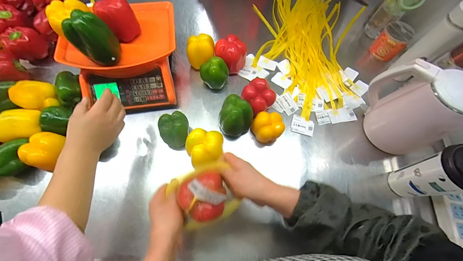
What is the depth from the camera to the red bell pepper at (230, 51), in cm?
61.0
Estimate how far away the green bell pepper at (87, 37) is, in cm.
44.5
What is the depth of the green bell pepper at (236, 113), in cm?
52.4
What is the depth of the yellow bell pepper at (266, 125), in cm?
52.8
